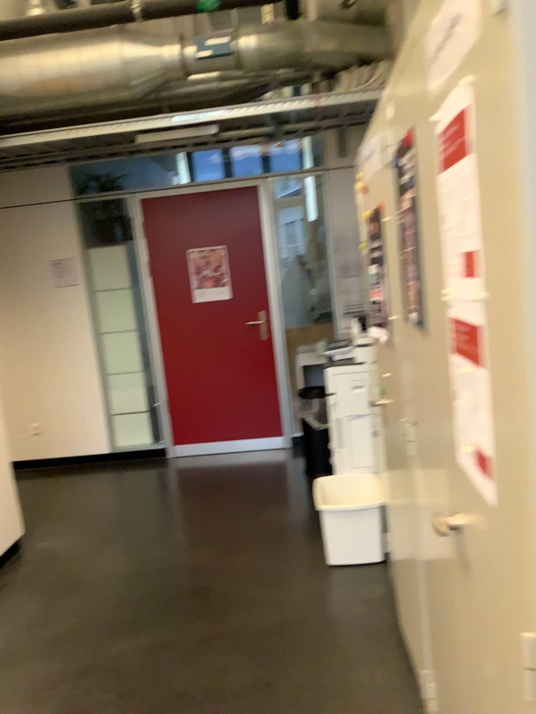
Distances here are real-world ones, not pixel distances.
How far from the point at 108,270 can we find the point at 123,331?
1.69 feet

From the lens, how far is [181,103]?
348 cm

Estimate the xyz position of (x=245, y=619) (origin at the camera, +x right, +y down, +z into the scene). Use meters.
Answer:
(-0.09, 1.14, 2.50)

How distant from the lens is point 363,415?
10.4 feet

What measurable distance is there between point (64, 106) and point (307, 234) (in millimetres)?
2002

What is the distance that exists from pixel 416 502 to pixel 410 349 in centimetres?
49

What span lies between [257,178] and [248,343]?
1281 mm

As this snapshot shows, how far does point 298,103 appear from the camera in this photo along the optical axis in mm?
3367

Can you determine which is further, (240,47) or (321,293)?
(321,293)

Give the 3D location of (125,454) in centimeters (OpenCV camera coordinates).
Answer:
(-119, 89, 498)

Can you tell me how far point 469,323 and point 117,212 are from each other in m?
4.34

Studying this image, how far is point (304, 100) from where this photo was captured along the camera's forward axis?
11.0 feet

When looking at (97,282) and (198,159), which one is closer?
(198,159)

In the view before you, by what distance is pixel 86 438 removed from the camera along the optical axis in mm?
4914

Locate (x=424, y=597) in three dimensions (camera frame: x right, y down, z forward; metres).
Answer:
(0.46, 0.72, 1.72)

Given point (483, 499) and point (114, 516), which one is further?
point (114, 516)

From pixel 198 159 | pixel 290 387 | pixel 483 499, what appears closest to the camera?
pixel 483 499

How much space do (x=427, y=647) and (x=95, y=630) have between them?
4.77 feet

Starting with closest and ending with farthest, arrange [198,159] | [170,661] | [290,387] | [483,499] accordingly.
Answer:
[483,499]
[170,661]
[198,159]
[290,387]

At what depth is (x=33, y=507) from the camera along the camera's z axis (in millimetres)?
3994

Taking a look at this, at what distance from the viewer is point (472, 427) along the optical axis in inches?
36.9

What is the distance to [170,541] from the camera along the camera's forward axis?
334 cm

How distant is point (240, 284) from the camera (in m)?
4.68
